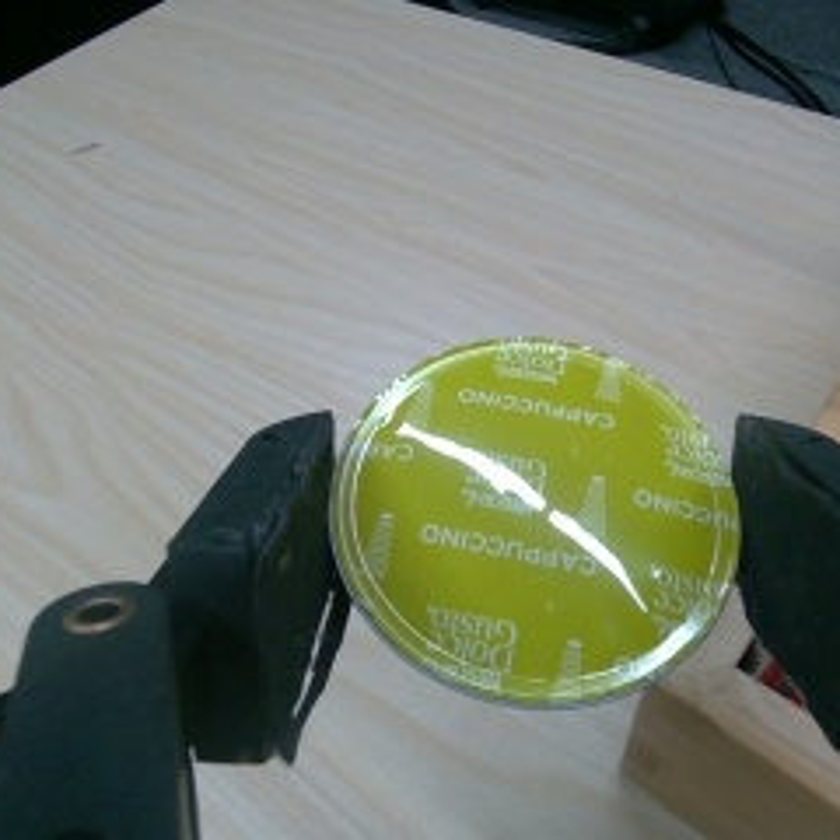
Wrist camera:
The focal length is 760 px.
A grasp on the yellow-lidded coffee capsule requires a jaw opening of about 4.9 centimeters.
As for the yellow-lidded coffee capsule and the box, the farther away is the box.
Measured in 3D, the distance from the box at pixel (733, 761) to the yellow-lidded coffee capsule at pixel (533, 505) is 8.9 centimeters.
